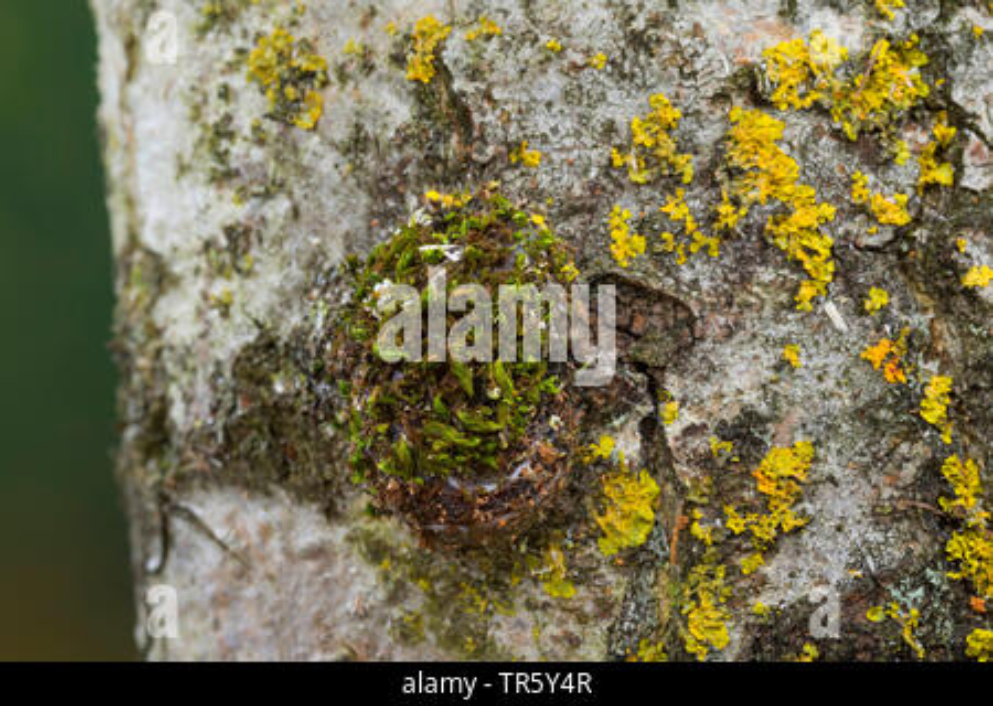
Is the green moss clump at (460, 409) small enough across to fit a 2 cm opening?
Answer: Nope
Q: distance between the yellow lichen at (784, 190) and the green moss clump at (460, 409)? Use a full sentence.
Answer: The straight-line distance between the yellow lichen at (784, 190) and the green moss clump at (460, 409) is 5.8 cm.
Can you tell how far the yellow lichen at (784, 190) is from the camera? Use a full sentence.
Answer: The yellow lichen at (784, 190) sits 20.0 cm from the camera.
